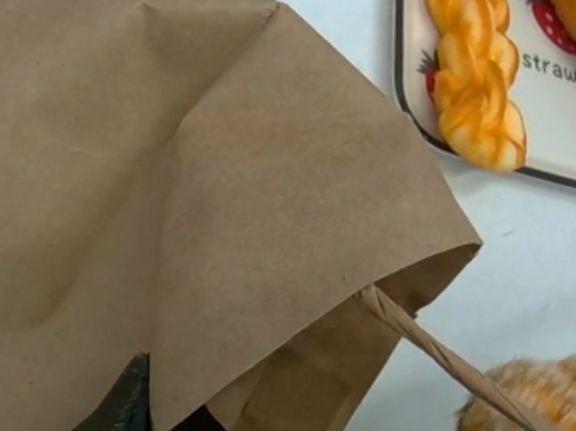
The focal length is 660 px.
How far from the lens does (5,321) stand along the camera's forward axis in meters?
0.270

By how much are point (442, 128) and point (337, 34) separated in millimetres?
98

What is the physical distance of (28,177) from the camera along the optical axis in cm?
28.1

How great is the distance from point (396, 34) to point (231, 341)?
0.398 m

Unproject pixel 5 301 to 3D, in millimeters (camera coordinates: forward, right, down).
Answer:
(272, -121, 37)

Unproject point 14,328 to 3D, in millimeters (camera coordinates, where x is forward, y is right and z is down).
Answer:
(270, -117, 48)

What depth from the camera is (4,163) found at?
0.281 metres

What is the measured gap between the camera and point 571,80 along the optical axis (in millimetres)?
555

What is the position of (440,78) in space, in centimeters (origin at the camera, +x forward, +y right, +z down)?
(46.6, 10.1, -9.1)

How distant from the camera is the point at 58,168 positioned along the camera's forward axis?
0.284m

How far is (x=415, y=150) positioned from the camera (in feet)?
0.488

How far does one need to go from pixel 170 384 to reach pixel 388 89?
0.391 metres

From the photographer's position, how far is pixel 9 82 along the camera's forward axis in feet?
0.943

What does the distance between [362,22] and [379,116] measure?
1.135 feet

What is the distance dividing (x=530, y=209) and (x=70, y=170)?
346mm

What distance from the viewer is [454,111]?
44.3 cm

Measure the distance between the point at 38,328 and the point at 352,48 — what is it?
0.300m

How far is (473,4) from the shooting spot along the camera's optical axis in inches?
19.06
